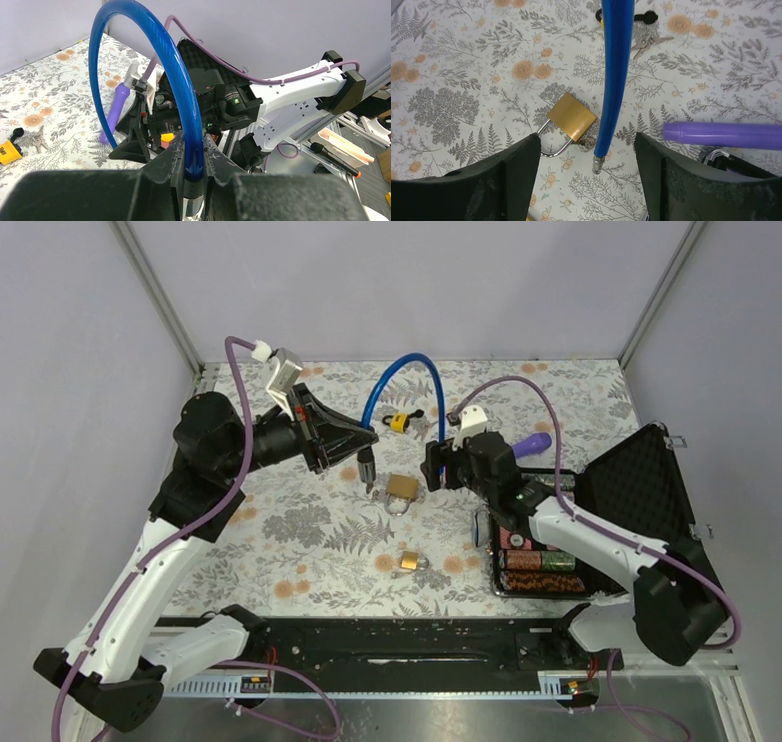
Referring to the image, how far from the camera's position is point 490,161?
0.092 meters

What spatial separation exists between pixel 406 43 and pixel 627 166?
52.4 centimetres

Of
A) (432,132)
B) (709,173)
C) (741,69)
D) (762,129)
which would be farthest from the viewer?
(432,132)

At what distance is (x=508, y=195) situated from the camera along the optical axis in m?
0.091

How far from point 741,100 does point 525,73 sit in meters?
0.352

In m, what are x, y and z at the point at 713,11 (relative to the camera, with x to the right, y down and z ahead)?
(0.216, -0.174, 0.339)

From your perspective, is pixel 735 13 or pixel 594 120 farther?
pixel 735 13

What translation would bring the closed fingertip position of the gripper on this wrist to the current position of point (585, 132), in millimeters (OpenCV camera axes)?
(-4, 13, 160)

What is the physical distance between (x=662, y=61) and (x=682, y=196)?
293 mm

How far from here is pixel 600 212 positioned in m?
0.280

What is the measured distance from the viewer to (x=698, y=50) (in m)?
0.324

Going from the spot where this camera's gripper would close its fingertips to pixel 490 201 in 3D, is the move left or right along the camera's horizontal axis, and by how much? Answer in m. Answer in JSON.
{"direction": "left", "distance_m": 0.036}

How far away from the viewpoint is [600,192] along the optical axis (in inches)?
11.31

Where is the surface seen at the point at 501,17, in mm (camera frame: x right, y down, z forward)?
(-179, -197, 407)

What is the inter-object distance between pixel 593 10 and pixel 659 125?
246 millimetres

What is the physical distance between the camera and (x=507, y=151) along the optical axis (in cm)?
10.6

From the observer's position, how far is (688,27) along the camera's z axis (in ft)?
1.109

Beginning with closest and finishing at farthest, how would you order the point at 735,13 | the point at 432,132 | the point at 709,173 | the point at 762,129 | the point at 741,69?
the point at 709,173 < the point at 762,129 < the point at 741,69 < the point at 735,13 < the point at 432,132

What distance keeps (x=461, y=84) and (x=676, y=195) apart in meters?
0.414

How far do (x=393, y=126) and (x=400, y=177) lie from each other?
0.101m

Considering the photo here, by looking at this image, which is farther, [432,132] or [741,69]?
[432,132]

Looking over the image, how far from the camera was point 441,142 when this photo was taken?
0.348m

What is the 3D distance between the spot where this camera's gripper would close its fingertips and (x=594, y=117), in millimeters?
155

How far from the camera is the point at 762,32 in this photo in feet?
1.038

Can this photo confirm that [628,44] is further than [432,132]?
No

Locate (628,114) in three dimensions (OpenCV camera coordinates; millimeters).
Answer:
(63, 3, 312)

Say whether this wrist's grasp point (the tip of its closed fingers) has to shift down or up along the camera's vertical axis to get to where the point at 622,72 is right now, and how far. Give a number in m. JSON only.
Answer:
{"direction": "up", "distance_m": 0.037}
